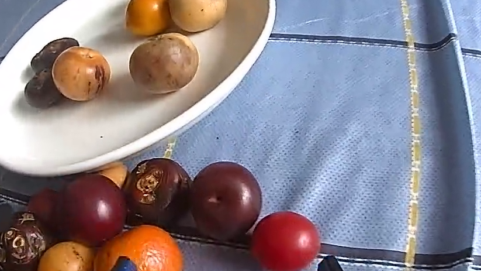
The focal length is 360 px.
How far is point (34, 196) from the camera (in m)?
0.204
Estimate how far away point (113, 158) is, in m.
0.183
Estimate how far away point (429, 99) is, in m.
0.211
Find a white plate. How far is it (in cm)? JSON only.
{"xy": [52, 147], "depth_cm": 23.7}
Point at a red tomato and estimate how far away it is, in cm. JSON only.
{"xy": [286, 242], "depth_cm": 16.4}
